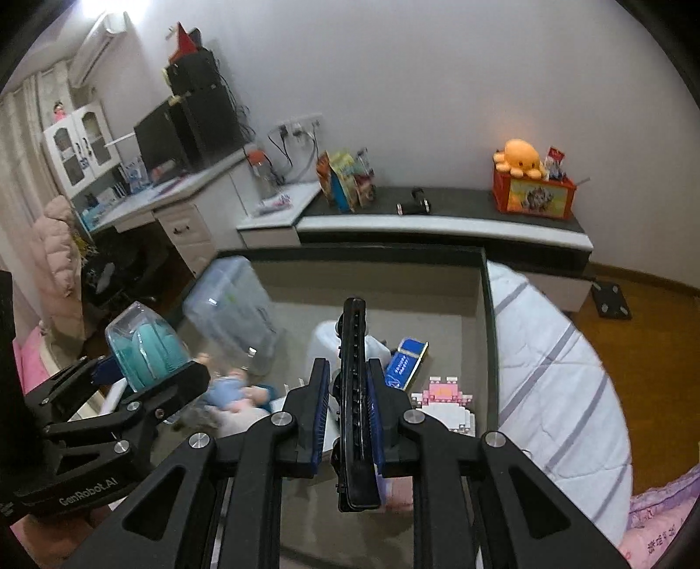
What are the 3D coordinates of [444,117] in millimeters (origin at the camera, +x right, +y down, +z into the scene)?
(399, -730, 846)

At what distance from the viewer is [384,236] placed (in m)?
0.93

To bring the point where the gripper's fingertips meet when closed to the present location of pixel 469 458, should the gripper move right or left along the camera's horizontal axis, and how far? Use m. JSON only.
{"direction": "right", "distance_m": 0.034}

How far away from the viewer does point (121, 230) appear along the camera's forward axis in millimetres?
1126

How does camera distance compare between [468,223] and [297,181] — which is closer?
[468,223]

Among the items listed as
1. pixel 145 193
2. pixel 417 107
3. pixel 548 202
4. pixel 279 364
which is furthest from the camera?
pixel 145 193

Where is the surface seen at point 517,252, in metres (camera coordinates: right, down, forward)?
(0.598, -0.166, 0.790)

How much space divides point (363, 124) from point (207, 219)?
2.494 ft

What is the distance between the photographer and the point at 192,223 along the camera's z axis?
0.94 meters

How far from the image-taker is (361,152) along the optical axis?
92.8 cm

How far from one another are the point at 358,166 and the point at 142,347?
1008 mm

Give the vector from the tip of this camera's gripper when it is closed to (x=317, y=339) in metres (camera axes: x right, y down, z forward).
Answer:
(-0.019, -0.011, 0.041)

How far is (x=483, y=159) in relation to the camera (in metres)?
0.91

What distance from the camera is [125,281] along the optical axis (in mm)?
1350

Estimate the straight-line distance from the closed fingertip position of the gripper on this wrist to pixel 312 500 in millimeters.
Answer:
98

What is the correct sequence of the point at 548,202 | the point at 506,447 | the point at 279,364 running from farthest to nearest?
1. the point at 548,202
2. the point at 279,364
3. the point at 506,447

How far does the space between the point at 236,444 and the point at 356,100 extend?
1207 millimetres

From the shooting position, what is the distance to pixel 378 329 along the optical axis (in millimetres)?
231

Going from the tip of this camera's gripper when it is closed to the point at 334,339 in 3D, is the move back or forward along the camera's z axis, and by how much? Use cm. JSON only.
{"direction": "forward", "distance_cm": 3.2}

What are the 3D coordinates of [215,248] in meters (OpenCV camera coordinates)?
(-0.543, -0.218, 1.027)

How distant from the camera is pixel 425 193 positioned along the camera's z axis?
1038 millimetres

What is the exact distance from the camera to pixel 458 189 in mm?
1026

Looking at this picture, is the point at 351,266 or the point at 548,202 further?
the point at 548,202

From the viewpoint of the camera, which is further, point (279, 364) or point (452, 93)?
point (452, 93)

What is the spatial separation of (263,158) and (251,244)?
426mm

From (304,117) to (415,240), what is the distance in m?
0.76

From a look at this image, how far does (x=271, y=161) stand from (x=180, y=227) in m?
0.57
